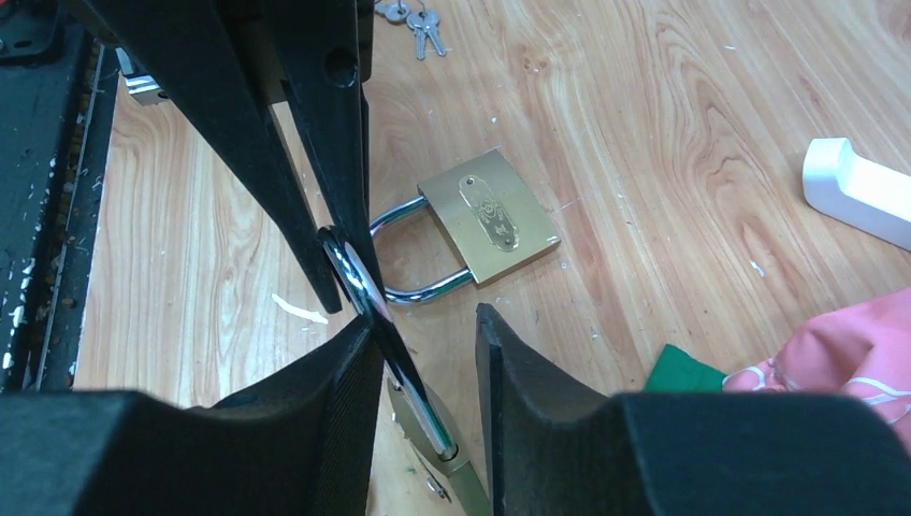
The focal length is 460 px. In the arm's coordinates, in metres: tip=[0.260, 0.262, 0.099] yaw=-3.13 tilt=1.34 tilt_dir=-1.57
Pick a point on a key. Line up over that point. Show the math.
Key: pixel (434, 29)
Where the gripper would land: (430, 372)
Gap right in the image ~ -0.003 m
Gap up in the image ~ 0.231 m
Image right, in the arm's axes = (cos(yaw), sin(yaw)) = (cos(-3.13), sin(-3.13)) = (-1.000, -0.012)
Image up, in the arm's axes = (-sin(yaw), cos(yaw)) = (0.012, -1.000)
Move = gap right * image right + gap up * image up = -0.003 * (-1.000, -0.012) + 0.231 * (0.012, -1.000) = (0.006, -0.231) m
Target = tip + move = (0.260, 0.262) + (0.006, -0.231) = (0.266, 0.031) m
Length of the move = sqrt(0.006**2 + (-0.231)**2) = 0.231 m
Lined up to begin with (within 0.02 m)? 0.231 >= 0.02, so no
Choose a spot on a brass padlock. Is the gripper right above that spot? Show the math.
Brass padlock: pixel (488, 212)
Where the gripper would land: (430, 372)
Gap right in the image ~ 0.028 m
Gap up in the image ~ 0.079 m
Image right, in the arm's axes = (cos(yaw), sin(yaw)) = (cos(-3.13), sin(-3.13)) = (-1.000, -0.012)
Image up, in the arm's axes = (-sin(yaw), cos(yaw)) = (0.012, -1.000)
Move = gap right * image right + gap up * image up = 0.028 * (-1.000, -0.012) + 0.079 * (0.012, -1.000) = (-0.027, -0.079) m
Target = tip + move = (0.260, 0.262) + (-0.027, -0.079) = (0.233, 0.183) m
Length of the move = sqrt((-0.027)**2 + (-0.079)**2) = 0.083 m
Lined up (within 0.02 m)? 0.083 >= 0.02, so no
